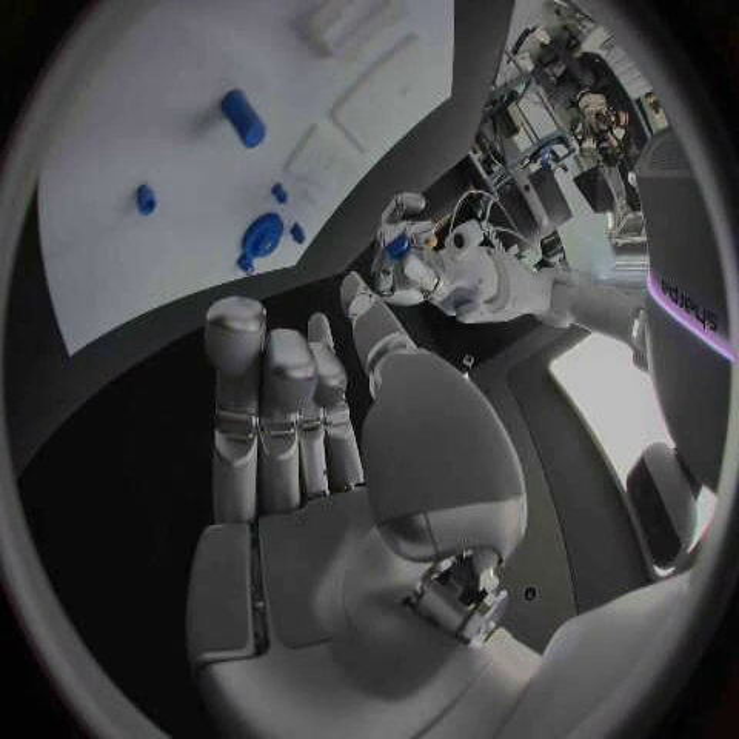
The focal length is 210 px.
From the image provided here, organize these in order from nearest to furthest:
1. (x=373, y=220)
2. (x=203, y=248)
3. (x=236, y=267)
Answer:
(x=203, y=248) → (x=236, y=267) → (x=373, y=220)

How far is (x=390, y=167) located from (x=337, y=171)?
0.506 ft

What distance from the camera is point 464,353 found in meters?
3.25

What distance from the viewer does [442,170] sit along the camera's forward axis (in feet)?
1.65

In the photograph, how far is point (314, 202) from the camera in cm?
26.4

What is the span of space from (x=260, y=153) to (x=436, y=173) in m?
0.58

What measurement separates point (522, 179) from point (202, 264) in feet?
4.84

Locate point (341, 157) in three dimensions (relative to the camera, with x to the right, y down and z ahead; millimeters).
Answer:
(-28, -208, 204)

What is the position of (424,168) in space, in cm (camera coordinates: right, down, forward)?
(15.3, -40.5, 41.8)

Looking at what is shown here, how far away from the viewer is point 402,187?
1.464 ft

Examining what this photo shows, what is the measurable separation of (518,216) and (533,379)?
75.26 inches

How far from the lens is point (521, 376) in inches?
91.29

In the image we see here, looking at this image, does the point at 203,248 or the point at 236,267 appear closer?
the point at 203,248

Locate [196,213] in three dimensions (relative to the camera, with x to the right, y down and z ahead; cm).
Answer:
(-14.4, -10.7, 12.4)

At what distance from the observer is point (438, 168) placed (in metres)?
0.47

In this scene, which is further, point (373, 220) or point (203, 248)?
point (373, 220)

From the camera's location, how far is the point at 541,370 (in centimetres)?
205.6

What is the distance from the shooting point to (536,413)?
1.86m

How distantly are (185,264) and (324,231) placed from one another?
281 millimetres

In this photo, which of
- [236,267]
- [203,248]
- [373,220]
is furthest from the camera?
[373,220]

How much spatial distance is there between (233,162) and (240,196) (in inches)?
1.62

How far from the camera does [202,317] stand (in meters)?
0.27
